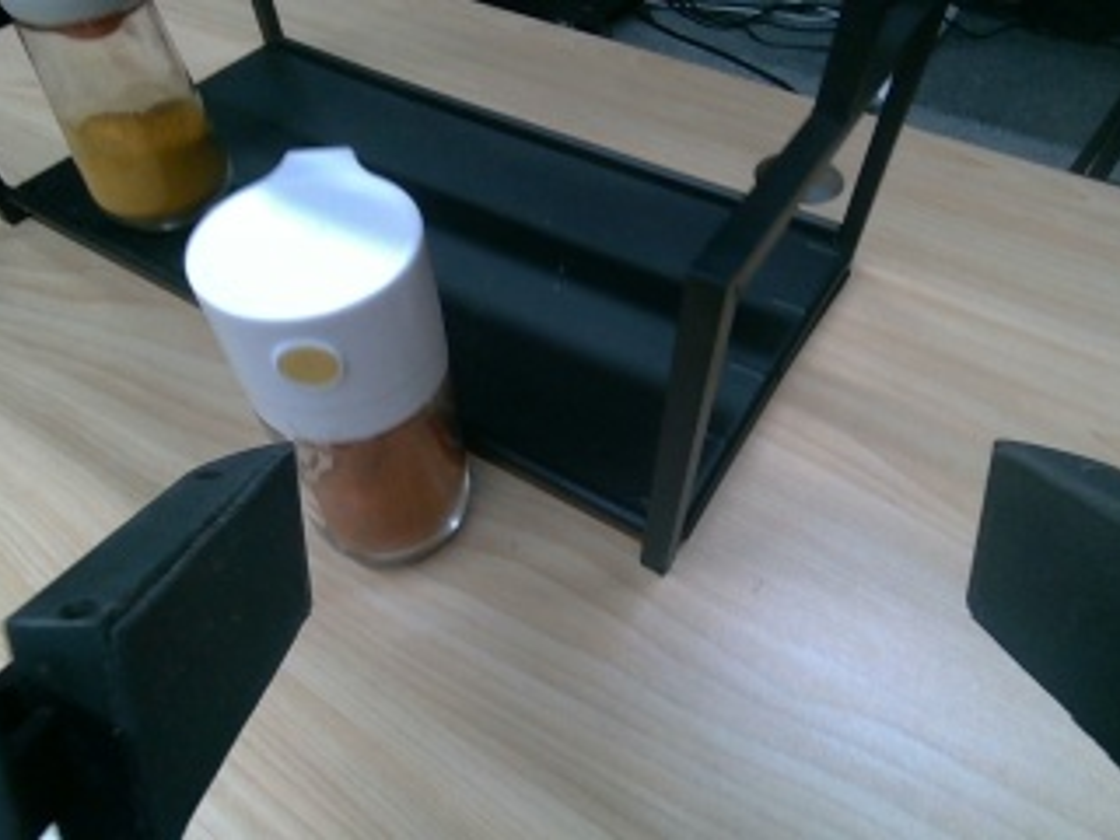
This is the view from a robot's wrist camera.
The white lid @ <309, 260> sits 18.4cm from the camera.
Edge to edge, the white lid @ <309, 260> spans 5.4cm.
